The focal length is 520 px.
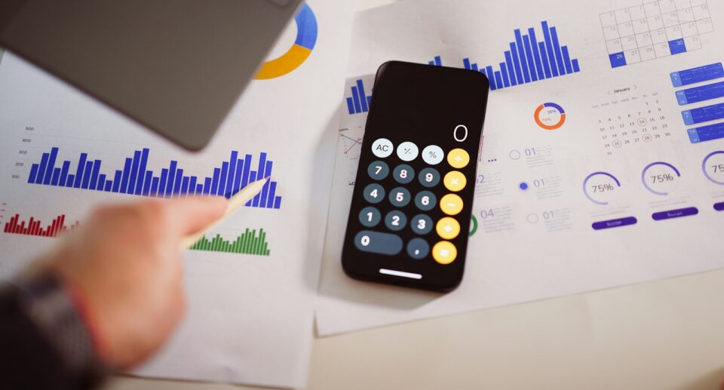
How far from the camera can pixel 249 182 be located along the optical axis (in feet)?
1.54

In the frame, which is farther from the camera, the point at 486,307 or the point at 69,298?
the point at 486,307

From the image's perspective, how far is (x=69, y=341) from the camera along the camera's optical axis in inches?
8.5

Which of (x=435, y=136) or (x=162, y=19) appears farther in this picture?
(x=435, y=136)

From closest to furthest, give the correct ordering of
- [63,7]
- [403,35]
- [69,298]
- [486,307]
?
[69,298] → [63,7] → [486,307] → [403,35]

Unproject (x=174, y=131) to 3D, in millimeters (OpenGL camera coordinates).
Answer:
(-121, 41, -335)

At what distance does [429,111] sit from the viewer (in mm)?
468

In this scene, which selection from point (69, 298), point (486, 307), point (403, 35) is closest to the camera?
point (69, 298)

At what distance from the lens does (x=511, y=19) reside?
1.65ft

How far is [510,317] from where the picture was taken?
0.42 metres

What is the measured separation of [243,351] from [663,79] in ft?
1.43

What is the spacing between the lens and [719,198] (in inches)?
17.1

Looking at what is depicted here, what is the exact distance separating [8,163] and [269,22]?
0.98 feet

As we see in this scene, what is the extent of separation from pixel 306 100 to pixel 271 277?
0.17 metres

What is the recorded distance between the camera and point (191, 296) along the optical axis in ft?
1.42

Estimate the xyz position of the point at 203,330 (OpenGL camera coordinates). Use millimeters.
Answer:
(-130, -110, -426)

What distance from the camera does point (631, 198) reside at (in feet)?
1.45

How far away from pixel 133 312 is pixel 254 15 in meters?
0.22

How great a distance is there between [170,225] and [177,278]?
0.10ft

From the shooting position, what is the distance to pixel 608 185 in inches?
17.6

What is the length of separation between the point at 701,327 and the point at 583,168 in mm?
154

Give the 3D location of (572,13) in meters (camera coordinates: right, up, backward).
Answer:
(0.20, 0.17, -0.50)
